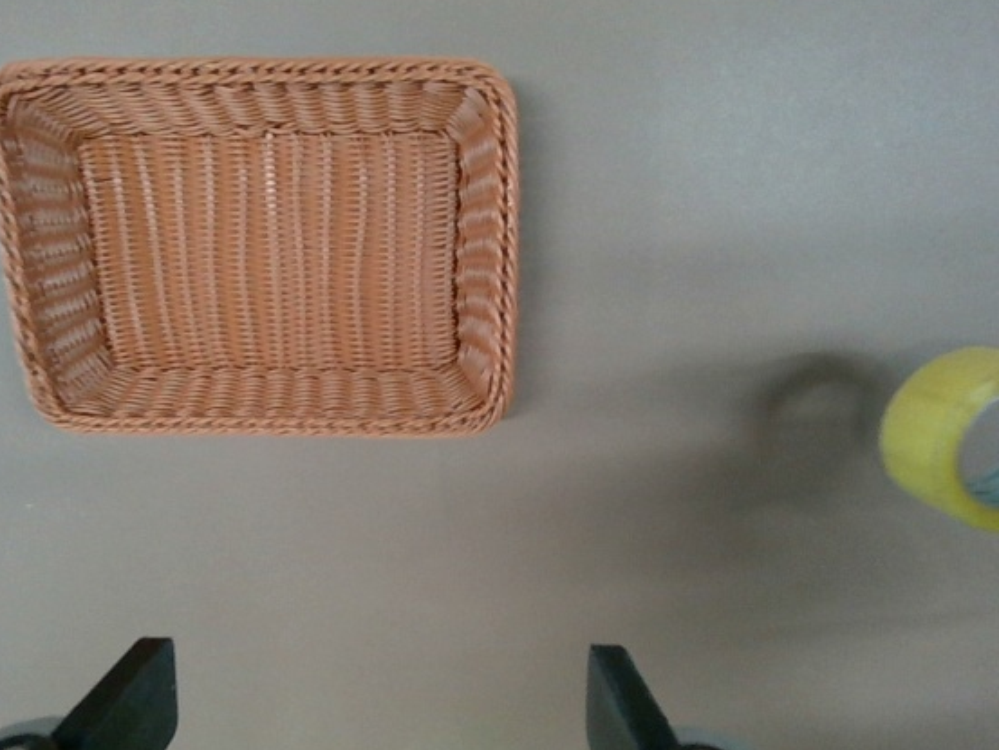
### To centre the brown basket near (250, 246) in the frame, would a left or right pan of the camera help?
Left

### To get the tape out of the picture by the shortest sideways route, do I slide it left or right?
Right

